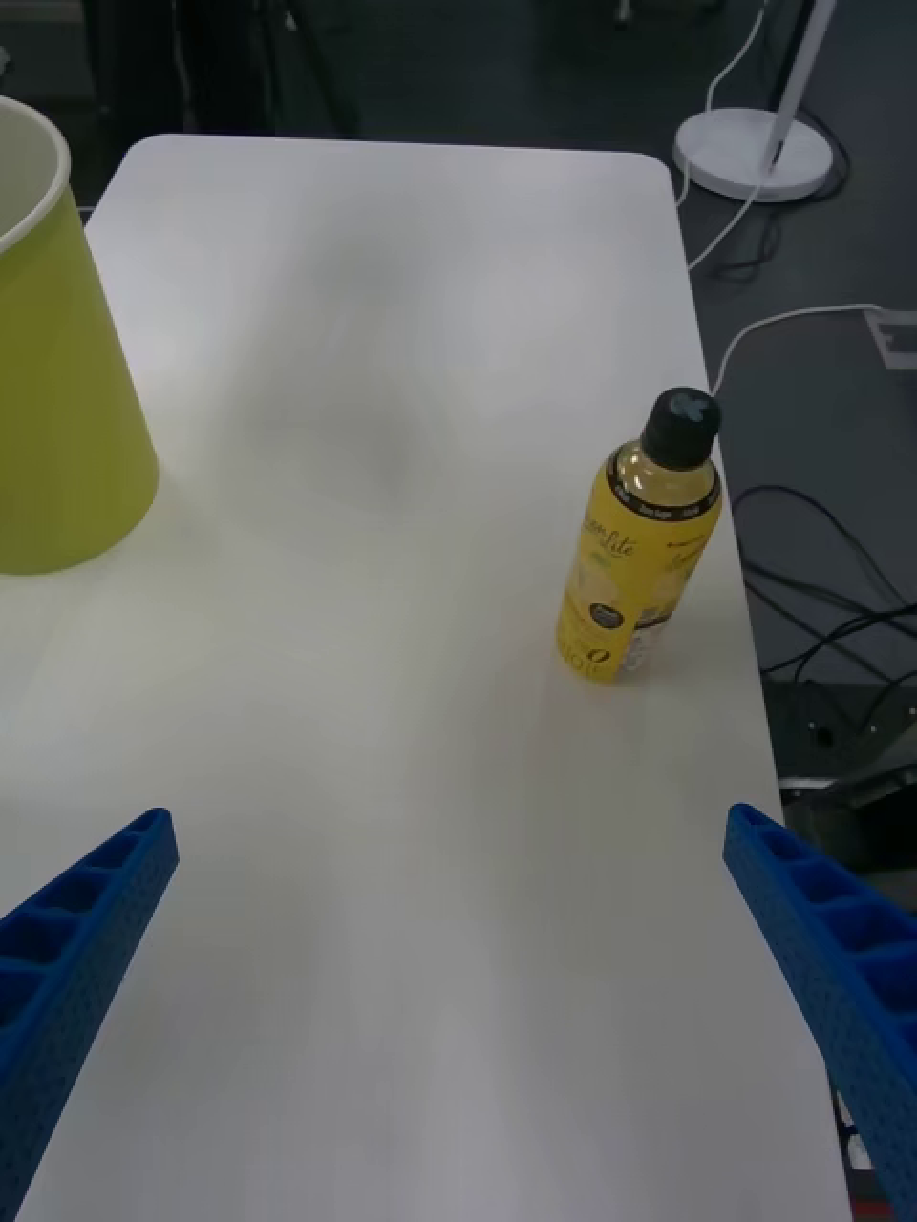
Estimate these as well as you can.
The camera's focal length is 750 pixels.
Q1. How much jaw opening does the bottle require (m)? Digits only.
A1. 0.058

Q2. Which one's nearer, the green bin or the bottle?
A2. bottle

